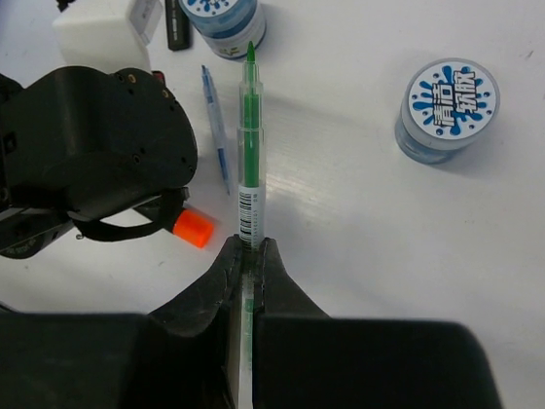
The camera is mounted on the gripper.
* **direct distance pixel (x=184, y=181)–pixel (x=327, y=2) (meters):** 0.289
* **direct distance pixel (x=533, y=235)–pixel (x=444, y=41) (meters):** 0.185
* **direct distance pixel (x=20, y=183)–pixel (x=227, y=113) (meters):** 0.253
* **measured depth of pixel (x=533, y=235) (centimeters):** 31.1
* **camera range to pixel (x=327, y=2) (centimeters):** 37.0
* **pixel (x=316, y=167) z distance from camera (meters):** 0.355
